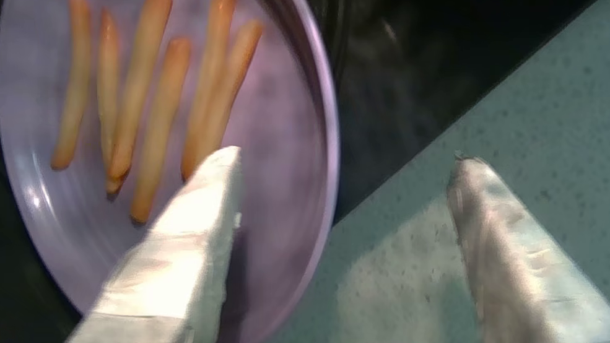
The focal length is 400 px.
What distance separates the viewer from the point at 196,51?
0.571 feet

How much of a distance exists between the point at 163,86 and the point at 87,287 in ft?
0.349

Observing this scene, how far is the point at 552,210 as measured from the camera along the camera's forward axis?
0.174 m

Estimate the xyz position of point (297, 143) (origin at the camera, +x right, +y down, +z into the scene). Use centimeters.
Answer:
(-0.3, -1.1, 15.8)

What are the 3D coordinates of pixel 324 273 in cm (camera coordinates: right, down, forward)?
(1.2, 6.2, 23.9)

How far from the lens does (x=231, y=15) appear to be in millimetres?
163

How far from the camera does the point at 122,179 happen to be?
190mm

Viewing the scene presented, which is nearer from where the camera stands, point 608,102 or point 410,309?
point 608,102

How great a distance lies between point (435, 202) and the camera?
0.653ft

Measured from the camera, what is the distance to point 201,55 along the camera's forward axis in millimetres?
173

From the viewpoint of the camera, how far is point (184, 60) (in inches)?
6.96

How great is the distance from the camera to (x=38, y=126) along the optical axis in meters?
0.201

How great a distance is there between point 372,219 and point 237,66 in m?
0.109

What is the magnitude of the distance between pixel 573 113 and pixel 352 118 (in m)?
0.093

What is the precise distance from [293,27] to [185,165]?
0.079m

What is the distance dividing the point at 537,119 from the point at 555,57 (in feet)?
0.086

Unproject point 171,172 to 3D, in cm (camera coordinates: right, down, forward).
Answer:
(-6.2, 0.1, 18.7)

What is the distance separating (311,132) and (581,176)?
11.8 cm

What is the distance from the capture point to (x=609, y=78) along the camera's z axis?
0.513ft
